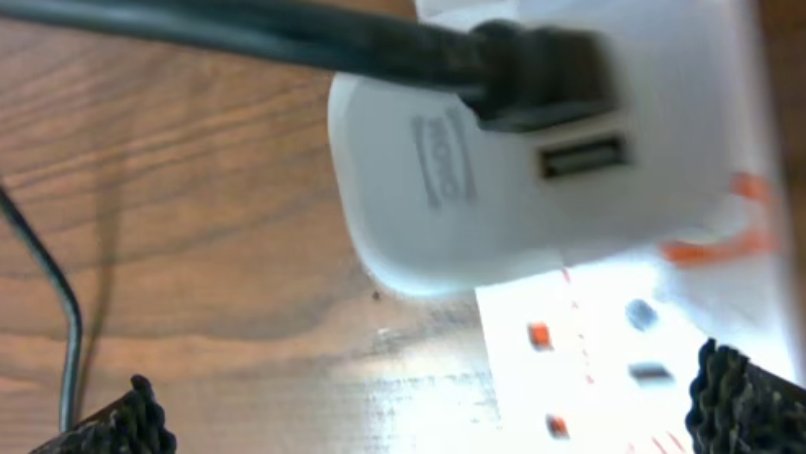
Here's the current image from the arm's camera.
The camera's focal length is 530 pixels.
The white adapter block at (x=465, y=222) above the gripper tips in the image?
Yes.
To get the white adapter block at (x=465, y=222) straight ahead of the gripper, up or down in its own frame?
Up.
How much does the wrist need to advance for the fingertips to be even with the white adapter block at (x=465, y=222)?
0.011 m.
